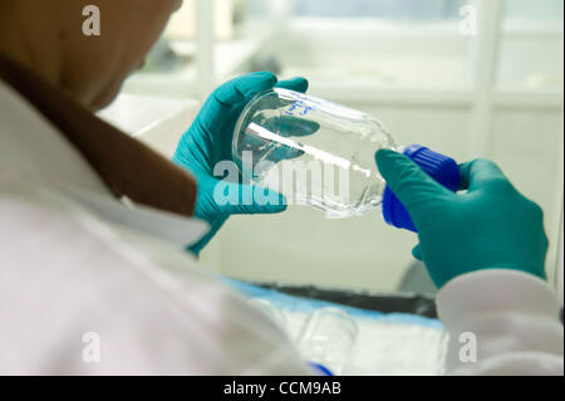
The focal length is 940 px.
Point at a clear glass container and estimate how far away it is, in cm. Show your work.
Position in the image: (312, 152)
Endpoints: (237, 121), (384, 182)
Span in the image = sqrt((384 - 237)^2 + (182 - 121)^2) = 159 px
Actual span: about 11.3 cm
Depth = focal length * actual span / span in the image = 940 * 11.3 / 159 = 66.8 cm
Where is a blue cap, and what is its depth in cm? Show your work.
Position in the image: (433, 170)
Endpoints: (387, 223), (445, 156)
Span in the image = sqrt((445 - 387)^2 + (223 - 156)^2) = 89 px
Actual span: about 5.2 cm
Depth = focal length * actual span / span in the image = 940 * 5.2 / 89 = 54.9 cm
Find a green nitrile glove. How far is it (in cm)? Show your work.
Position in the image: (467, 219)
Endpoints: (377, 164), (544, 258)
Span in the image = sqrt((544 - 377)^2 + (258 - 164)^2) = 192 px
Actual span: about 10.4 cm
Depth = focal length * actual span / span in the image = 940 * 10.4 / 192 = 50.9 cm
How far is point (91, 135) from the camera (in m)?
0.442
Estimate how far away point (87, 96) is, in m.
0.483
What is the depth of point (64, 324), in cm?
38.7
